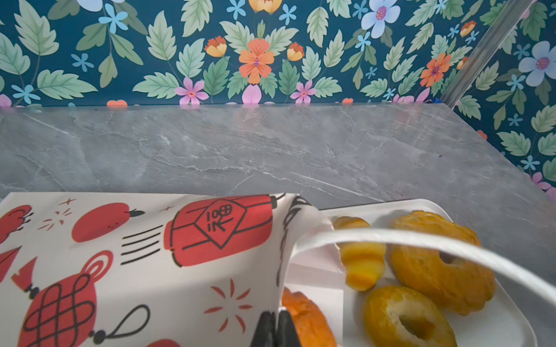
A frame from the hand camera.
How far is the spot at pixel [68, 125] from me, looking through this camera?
~40.4 cm
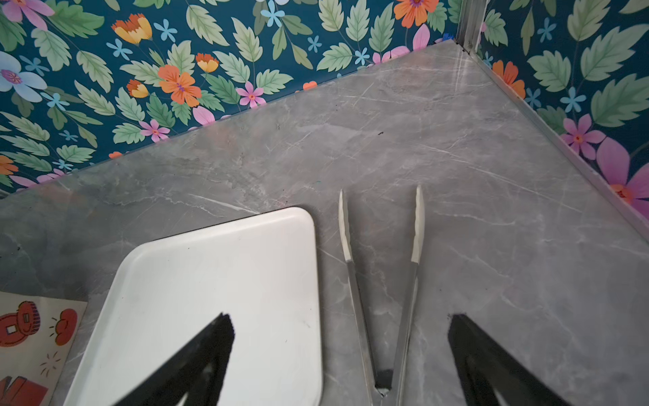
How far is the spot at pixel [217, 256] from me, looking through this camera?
~31.9 cm
